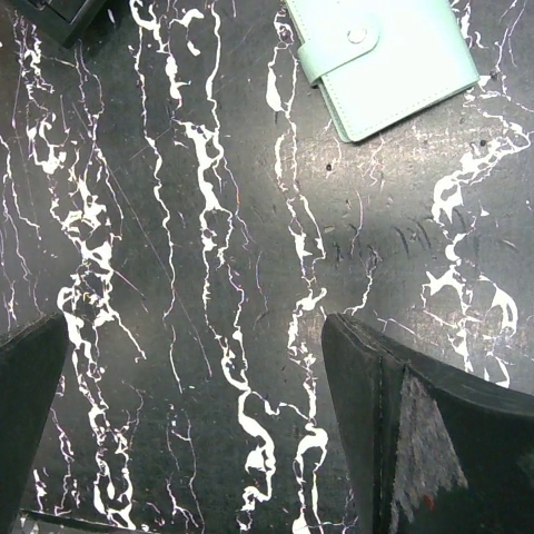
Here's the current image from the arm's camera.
Q1. Is the target, the card holder at <396, 55>, left or right of where the fingers are?
A1. Right.

Q2. How much approach distance remains between the fingertips and the card holder at <396, 55>, in cm? Roughly is fine.
A2. Approximately 16cm.

